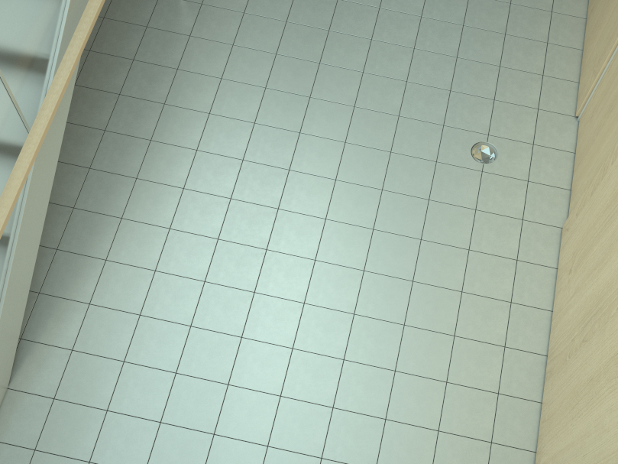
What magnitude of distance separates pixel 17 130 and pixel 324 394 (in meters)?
2.16

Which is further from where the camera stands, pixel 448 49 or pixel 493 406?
pixel 448 49

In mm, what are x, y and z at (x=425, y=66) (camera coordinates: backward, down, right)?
(-5322, -1152, 855)

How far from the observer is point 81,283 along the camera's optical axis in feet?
13.8

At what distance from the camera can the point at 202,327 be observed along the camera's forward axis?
404cm

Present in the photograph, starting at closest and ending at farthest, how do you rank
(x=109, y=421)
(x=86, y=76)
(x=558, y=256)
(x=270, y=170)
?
(x=109, y=421)
(x=558, y=256)
(x=270, y=170)
(x=86, y=76)

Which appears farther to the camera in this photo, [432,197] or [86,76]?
[86,76]

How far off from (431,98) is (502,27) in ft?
2.98

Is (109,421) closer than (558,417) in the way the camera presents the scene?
No

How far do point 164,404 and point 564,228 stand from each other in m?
2.84

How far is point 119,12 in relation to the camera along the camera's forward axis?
217 inches

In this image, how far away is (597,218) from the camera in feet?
12.6

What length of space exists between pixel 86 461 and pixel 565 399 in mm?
2708

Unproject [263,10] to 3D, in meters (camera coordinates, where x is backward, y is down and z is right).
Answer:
(-5.57, -1.57, -0.33)

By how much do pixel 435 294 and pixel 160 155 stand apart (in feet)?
6.86

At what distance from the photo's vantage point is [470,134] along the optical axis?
4.98m

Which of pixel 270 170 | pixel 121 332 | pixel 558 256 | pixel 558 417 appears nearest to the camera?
pixel 558 417

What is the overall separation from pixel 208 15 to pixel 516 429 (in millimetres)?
3772

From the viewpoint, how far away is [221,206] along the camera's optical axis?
456 cm

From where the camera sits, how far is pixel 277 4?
5608mm

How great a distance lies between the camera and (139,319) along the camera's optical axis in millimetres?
4061

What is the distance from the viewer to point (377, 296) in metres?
4.20

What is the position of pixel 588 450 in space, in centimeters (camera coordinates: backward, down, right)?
(-288, 99, 132)
